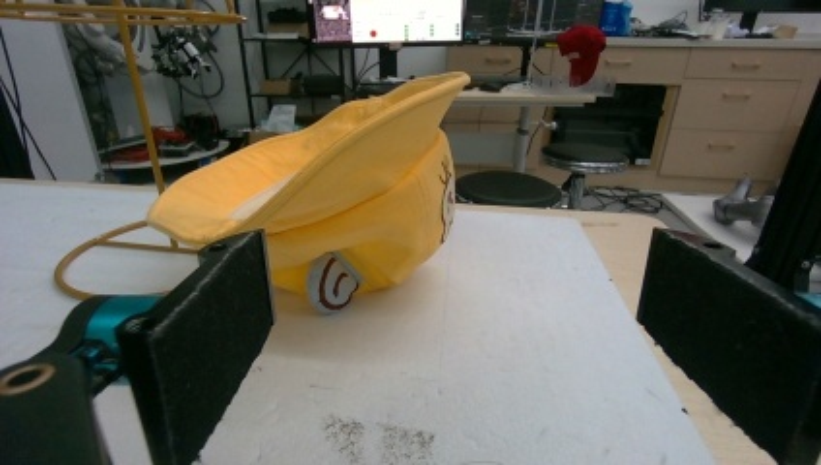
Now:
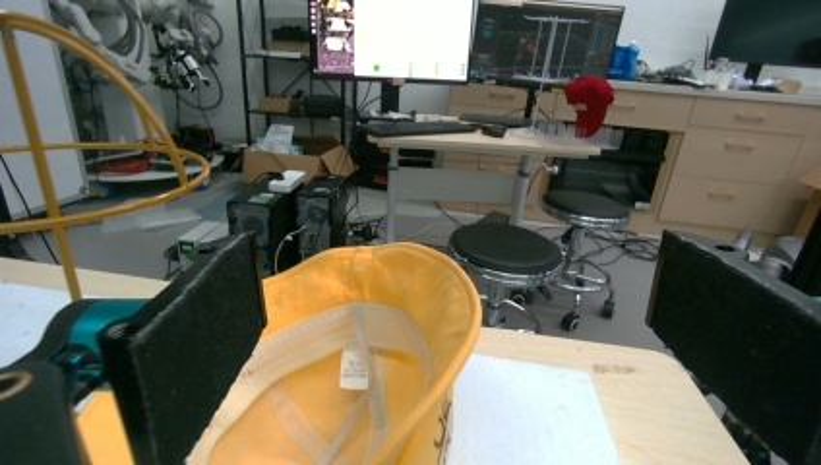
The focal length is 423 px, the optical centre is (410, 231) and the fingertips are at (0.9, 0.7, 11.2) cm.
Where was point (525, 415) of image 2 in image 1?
[520, 238]
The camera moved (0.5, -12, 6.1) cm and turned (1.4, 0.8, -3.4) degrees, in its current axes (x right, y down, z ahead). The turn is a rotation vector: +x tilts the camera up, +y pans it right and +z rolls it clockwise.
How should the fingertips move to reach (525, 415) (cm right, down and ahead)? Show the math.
Match in image 1: (520, 238)
Lens distortion: small
Corrected for the turn = (520, 238) rotated by (-1.4, -0.8, 3.4) degrees = (513, 255)
Disparity in y = 255 - 415 = -160 px
Pixels from centre = 255 - 231 = 24 px
Depth = (focal length * move down - pixels from centre * move ahead) / disparity = (423 * (-12) - 24 * 6.1) / (-160) = (-5076 - 146.4) / (-160) = -5222.4 / (-160) = 32.6 cm
Right of the camera ~ 9.0 cm
Down from the camera ~ 14.4 cm
Offset = (right, down, depth) - fingertips = (9.0, 14.4, 32.6) - (0.9, 0.7, 11.2) = (8.1, 13.7, 21.4) cm
Between the fingers? no
